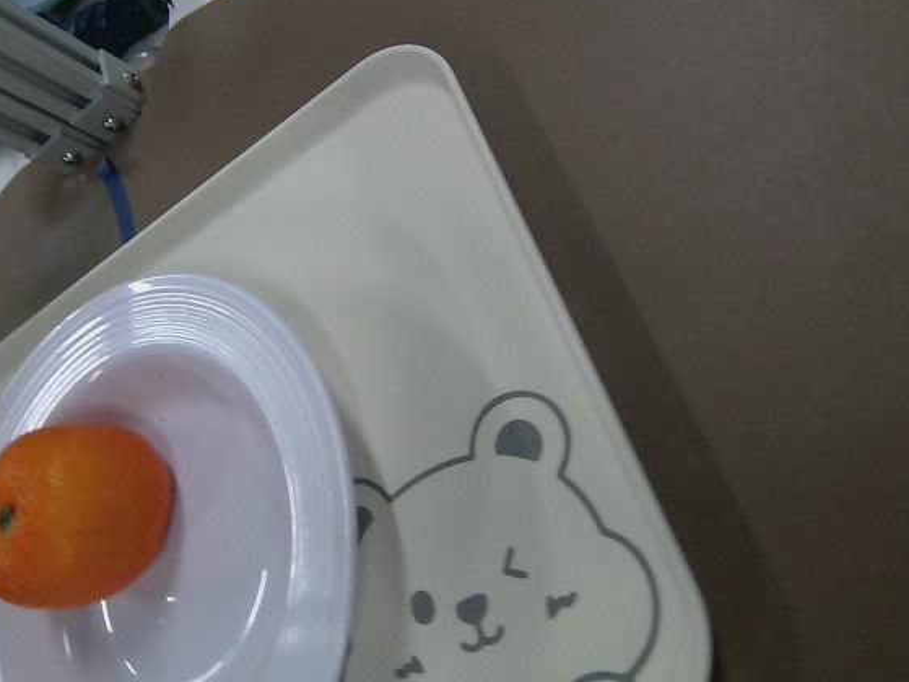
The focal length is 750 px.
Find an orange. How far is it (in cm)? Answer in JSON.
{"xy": [72, 510], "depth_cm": 27.9}
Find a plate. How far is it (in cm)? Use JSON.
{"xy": [181, 357], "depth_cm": 33.8}
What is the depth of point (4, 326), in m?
0.42
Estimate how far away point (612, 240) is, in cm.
25.1
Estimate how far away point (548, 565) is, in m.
0.23
